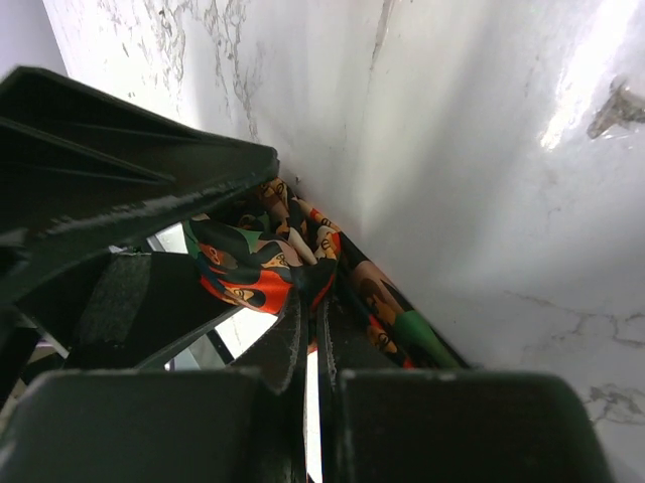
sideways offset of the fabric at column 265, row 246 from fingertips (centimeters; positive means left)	1.6
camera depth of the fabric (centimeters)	12.8
